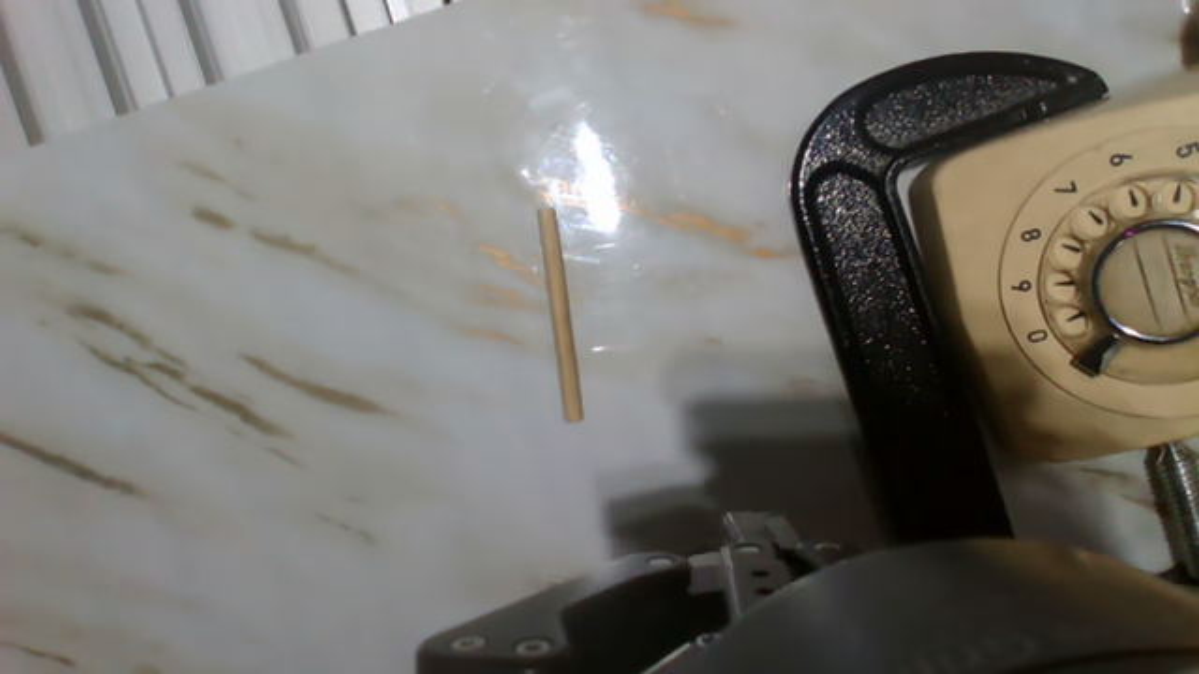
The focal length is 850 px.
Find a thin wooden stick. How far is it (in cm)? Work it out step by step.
Location: (547, 216)
Endpoints: (547, 208), (574, 421)
Span in the image = √((574 - 547)² + (421 - 208)²) = 215 px
Real span ≈ 10.1 cm
Depth = focal length · real span / span in the image = 850 · 10.1 / 215 = 39.9 cm
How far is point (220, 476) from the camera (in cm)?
40.6
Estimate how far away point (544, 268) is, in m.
0.397
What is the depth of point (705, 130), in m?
0.391
